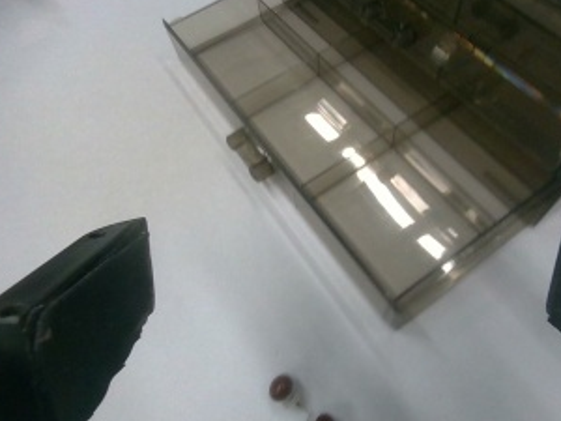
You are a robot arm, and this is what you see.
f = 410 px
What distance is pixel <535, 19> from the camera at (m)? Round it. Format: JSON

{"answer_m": 0.14}

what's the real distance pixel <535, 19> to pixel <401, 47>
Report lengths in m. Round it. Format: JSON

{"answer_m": 0.07}

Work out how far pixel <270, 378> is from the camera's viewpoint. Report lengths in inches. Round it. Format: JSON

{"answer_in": 7}

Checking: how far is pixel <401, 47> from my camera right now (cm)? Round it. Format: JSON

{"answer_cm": 20}

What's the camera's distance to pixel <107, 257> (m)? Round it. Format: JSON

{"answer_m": 0.07}

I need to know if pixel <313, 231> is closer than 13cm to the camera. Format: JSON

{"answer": false}

